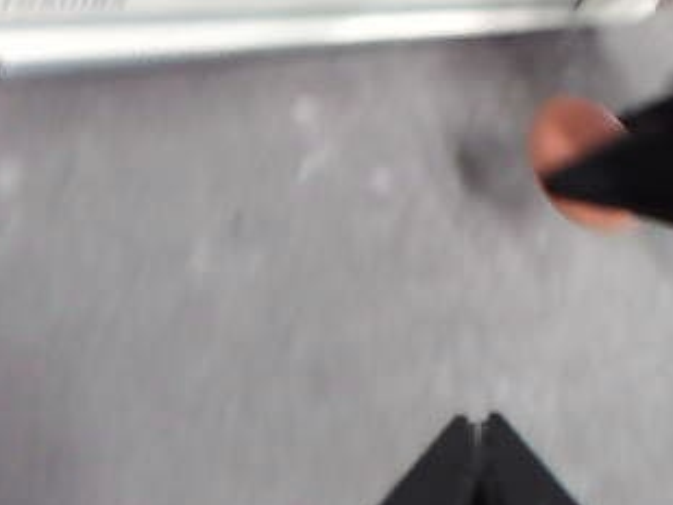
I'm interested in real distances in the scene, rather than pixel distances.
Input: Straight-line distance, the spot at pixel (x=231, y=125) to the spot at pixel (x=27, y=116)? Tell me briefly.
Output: Estimated: 8 cm.
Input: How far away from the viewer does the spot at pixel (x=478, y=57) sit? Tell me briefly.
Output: About 50 cm.
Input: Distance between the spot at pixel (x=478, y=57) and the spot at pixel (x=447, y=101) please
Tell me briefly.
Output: My estimate is 4 cm.
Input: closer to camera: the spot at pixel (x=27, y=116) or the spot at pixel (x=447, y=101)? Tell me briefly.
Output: The nearer one is the spot at pixel (x=27, y=116).
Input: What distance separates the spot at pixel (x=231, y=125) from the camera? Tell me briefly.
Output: 41 cm or so.
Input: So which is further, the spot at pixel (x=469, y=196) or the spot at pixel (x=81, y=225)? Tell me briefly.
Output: The spot at pixel (x=469, y=196) sits farther back.
